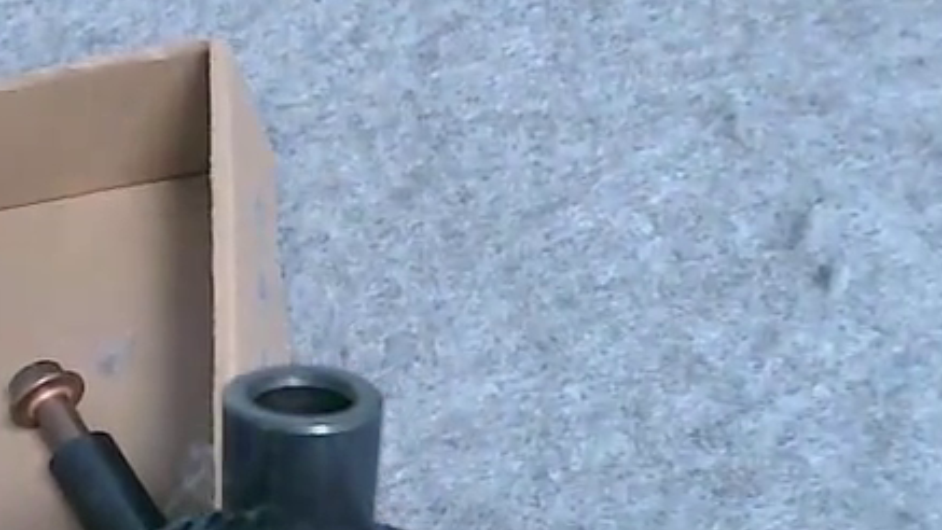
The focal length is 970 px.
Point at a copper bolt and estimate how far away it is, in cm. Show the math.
Position in the image: (46, 391)
Opposite edges: (43, 360), (51, 448)
Span in pixels = sqrt((51 - 43)**2 + (448 - 360)**2) = 88 px
True span ~ 2.4 cm
Depth = focal length * true span / span in pixels = 970 * 2.4 / 88 = 26.5 cm
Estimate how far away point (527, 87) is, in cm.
28.9
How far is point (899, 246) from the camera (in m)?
0.25
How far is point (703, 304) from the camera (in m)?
0.25
